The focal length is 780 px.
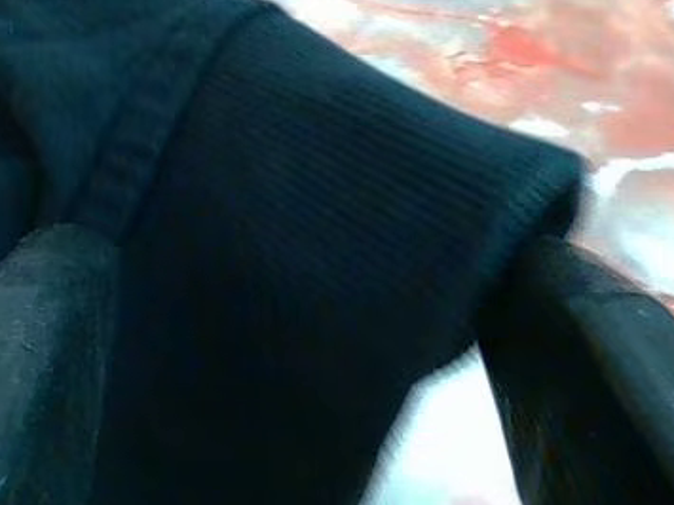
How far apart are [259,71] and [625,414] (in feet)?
0.21

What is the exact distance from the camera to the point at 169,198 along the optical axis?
10.6 cm

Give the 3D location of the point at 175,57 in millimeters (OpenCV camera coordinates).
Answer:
(-24, -29, 112)

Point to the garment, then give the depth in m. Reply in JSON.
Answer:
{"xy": [255, 143], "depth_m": 0.102}

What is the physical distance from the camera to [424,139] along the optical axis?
0.09m

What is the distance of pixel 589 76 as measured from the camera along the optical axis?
0.28 meters

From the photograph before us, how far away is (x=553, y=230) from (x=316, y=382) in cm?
3.2

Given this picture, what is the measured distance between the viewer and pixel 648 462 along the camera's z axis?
65 mm

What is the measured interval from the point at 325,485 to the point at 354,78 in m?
0.05

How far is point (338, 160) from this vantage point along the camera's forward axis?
0.312 feet

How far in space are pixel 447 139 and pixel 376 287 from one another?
19 mm

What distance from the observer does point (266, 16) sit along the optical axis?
4.54 inches

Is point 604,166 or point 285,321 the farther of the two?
point 604,166

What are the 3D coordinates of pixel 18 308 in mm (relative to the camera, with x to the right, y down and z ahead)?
(-29, 5, 67)

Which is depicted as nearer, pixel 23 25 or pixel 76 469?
pixel 76 469

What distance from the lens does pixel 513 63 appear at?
26.9 centimetres

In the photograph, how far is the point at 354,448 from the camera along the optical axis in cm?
9.1

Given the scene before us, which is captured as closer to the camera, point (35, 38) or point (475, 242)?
point (475, 242)
